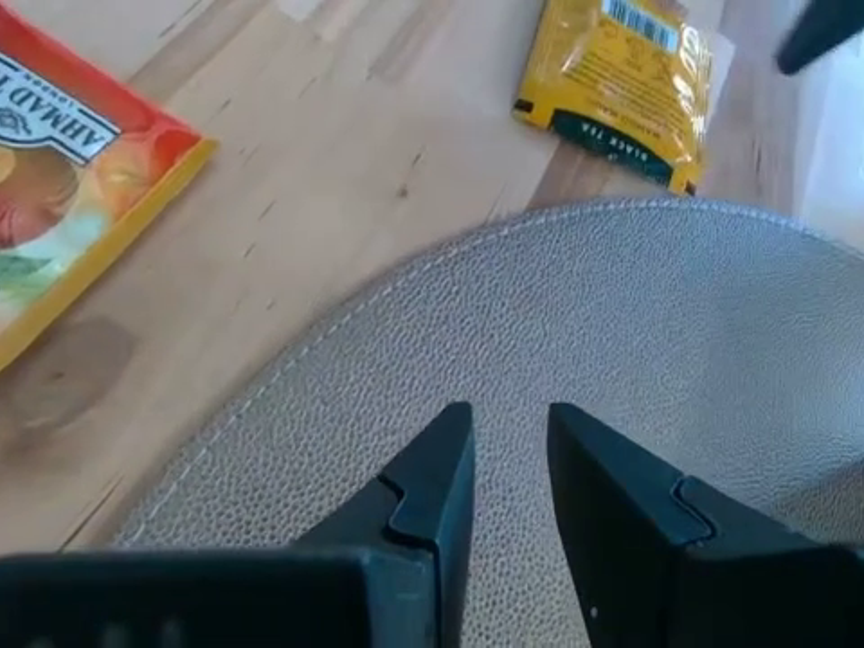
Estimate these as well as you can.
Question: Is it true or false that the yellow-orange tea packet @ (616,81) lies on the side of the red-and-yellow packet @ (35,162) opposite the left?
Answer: true

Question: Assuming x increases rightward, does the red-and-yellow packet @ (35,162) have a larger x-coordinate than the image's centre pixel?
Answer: no

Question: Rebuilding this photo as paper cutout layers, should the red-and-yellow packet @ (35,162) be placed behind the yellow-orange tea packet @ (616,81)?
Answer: no

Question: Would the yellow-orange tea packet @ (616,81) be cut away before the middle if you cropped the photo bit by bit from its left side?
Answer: no

